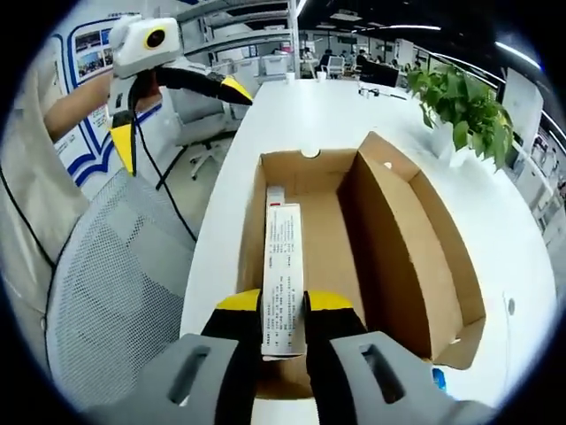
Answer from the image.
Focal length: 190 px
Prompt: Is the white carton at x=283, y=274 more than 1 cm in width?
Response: Yes.

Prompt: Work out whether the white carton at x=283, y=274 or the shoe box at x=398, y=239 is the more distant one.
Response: The shoe box.

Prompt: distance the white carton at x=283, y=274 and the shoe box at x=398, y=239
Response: Approx. 0.126 m.

